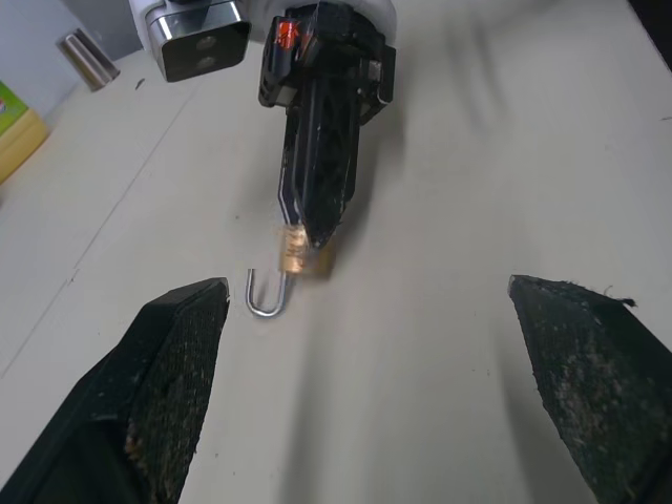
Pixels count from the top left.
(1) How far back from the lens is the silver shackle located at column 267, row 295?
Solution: 0.206m from the camera.
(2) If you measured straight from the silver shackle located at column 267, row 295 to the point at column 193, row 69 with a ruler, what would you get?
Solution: They're about 0.110m apart.
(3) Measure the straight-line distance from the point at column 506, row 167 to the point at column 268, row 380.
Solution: About 0.144m.
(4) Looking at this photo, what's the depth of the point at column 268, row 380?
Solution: About 0.174m.
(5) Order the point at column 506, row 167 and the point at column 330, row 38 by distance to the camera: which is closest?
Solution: The point at column 330, row 38 is nearer the lens.
